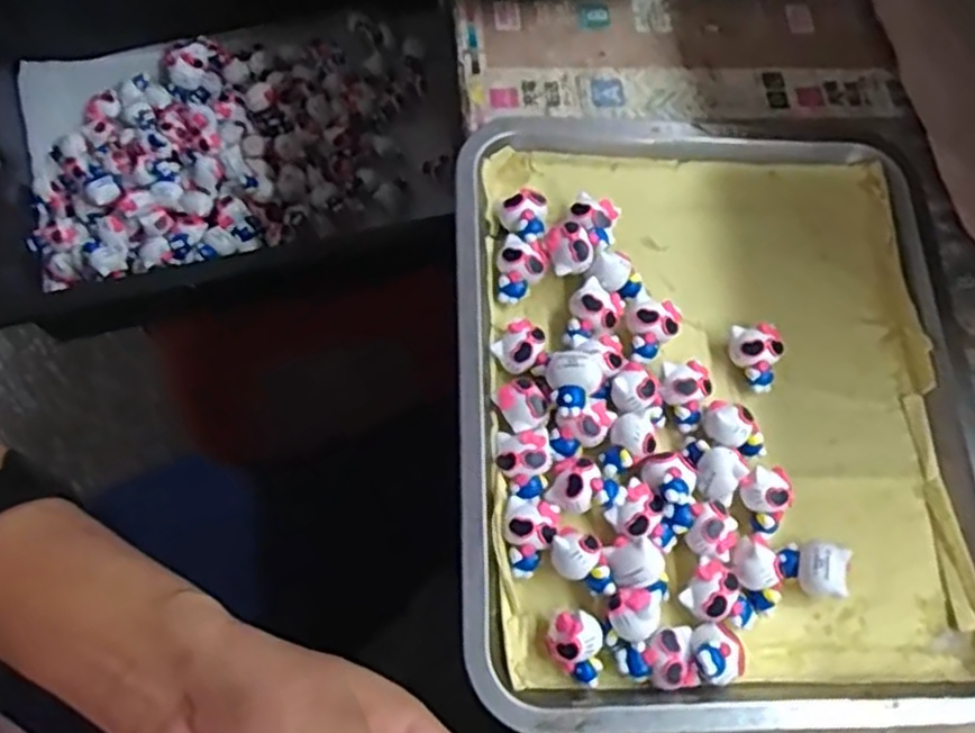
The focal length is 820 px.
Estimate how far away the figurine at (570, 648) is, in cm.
35.3
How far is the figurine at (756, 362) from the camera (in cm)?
42.6
